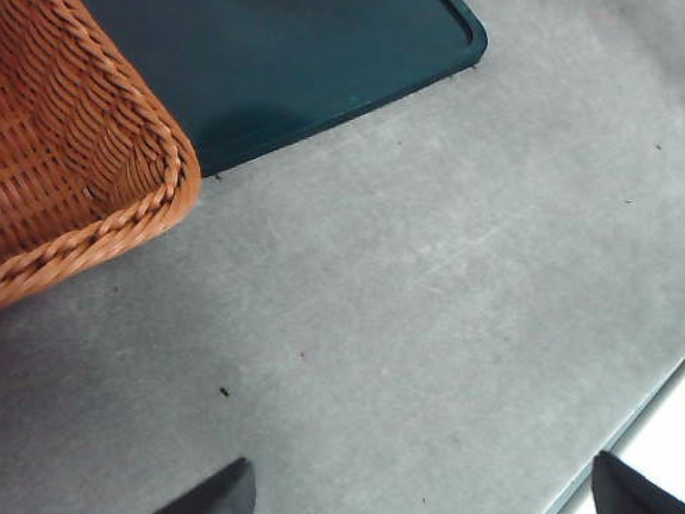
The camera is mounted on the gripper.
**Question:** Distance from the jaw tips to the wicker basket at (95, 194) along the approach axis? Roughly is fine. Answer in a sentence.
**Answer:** To be level with the wicker basket at (95, 194), the gripper must still advance 8 inches.

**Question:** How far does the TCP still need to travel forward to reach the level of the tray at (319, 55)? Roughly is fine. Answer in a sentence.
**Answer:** The remaining forward travel before the fingers are even with the tray at (319, 55) is 13 inches.

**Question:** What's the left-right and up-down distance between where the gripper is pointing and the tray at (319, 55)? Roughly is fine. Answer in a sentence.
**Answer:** The end effector points straight at the tray at (319, 55) after shifting 3 inches to the left and 3 inches up.

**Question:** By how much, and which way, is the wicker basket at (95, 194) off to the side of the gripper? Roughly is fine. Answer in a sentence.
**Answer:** The TCP must translate sideways to align with the wicker basket at (95, 194), by 6 inches to the left.

